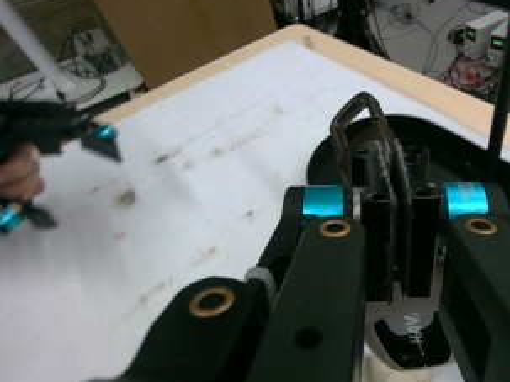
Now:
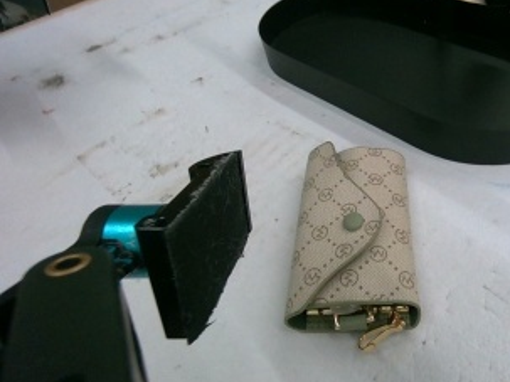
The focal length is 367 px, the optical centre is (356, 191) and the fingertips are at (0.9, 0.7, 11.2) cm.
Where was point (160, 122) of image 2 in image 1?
[212, 265]
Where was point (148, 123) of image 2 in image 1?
[202, 265]
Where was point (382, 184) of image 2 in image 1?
out of view
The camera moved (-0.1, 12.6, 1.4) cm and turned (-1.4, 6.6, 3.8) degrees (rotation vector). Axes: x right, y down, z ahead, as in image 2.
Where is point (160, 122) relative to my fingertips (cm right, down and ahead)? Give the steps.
In image 1: (212, 265)
Lens distortion: small
Without the rotation = (212, 265) rotated by (1.4, -6.6, -3.8) degrees = (167, 271)
Parallax in y = 271 − 122 = 149 px
Pixels from centre = 271 − 191 = 80 px
Depth = (focal length × move down − pixels from centre × move ahead) / parallax = (367 × 12.6 − 80 × 1.4) / 149 = (4624.2 − 112) / 149 = 4512.2 / 149 = 30.3 cm
Right of the camera ≈ -16.3 cm
Down from the camera ≈ -5.8 cm
Offset = (right, down, depth) − fingertips = (-16.3, -5.8, 30.3) − (0.9, 0.7, 11.2) = (-17.2, -6.5, 19.1) cm
Between the fingers? no
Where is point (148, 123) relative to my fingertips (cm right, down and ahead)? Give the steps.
In image 1: (202, 265)
Lens distortion: small
Without the rotation = (202, 265) rotated by (1.4, -6.6, -3.8) degrees = (156, 272)
Parallax in y = 272 − 123 = 149 px
Pixels from centre = 272 − 191 = 81 px
Depth = (focal length × move down − pixels from centre × move ahead) / parallax = (367 × 12.6 − 81 × 1.4) / 149 = (4624.2 − 113.4) / 149 = 4510.8 / 149 = 30.3 cm
Right of the camera = (x − centre x) × depth / focal length = (148 − 356) × 30.3 / 367 = -17.2 cm
Down from the camera = (y − centre y) × depth / focal length = (123 − 191) × 30.3 / 367 = -5.6 cm
Offset = (right, down, depth) − fingertips = (-17.2, -5.6, 30.3) − (0.9, 0.7, 11.2) = (-18.1, -6.3, 19.1) cm
Between the fingers? no
